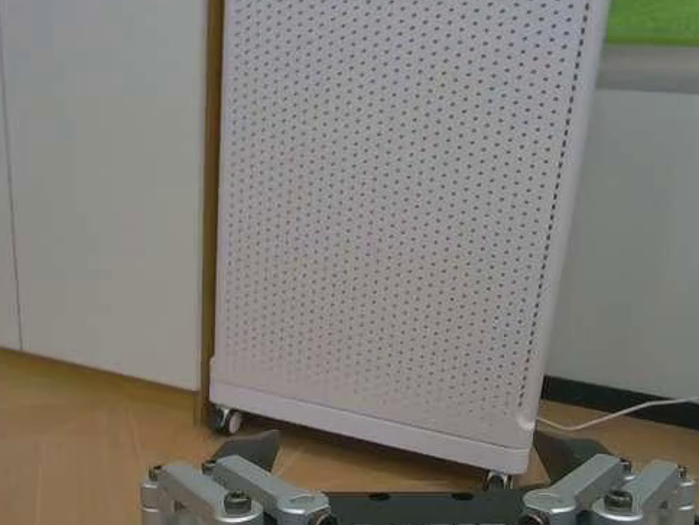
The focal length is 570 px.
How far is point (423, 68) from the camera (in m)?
0.78
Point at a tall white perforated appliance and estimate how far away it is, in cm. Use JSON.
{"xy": [407, 94], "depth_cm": 79.0}
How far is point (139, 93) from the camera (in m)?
0.90
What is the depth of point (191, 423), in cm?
103.5
